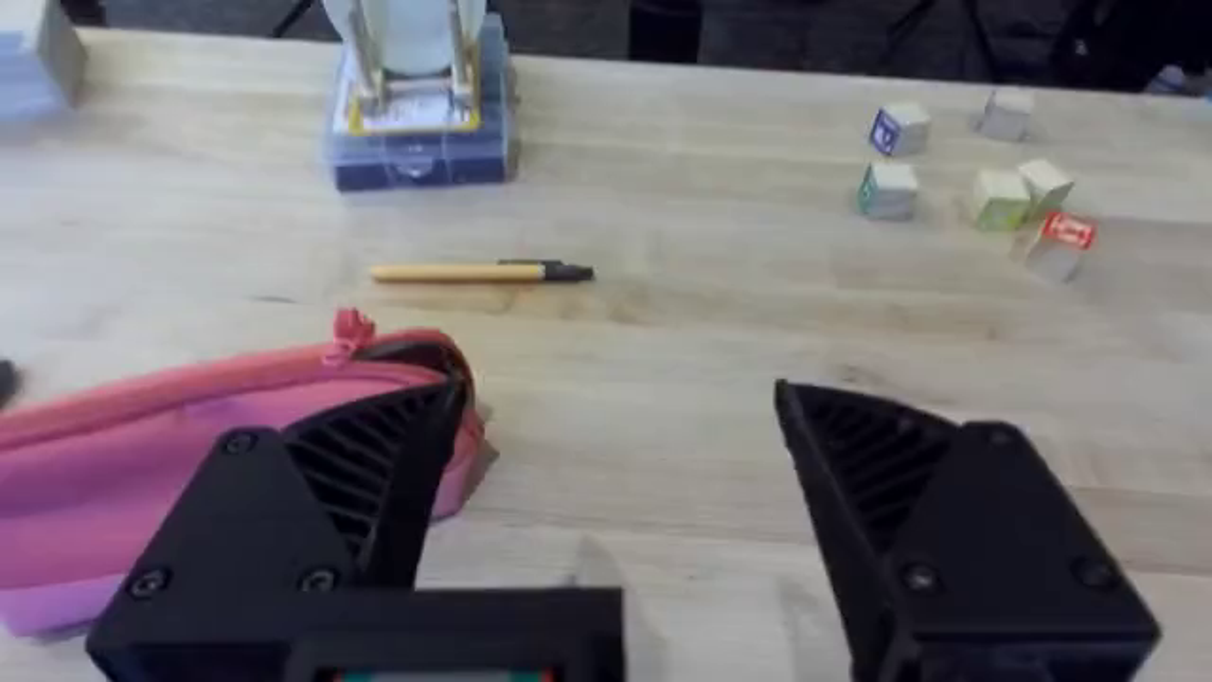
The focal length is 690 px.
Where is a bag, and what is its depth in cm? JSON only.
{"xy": [154, 455], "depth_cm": 28.8}
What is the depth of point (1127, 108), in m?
0.614
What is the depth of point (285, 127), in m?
0.559
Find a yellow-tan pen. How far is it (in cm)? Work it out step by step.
Location: (480, 271)
Edge pixels: (372, 271), (593, 271)
Apparent size = 593 - 372 = 221 px
Actual size ~ 14.5 cm
Depth = focal length * actual size / apparent size = 690 * 14.5 / 221 = 45.3 cm
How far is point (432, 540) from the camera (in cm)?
34.8
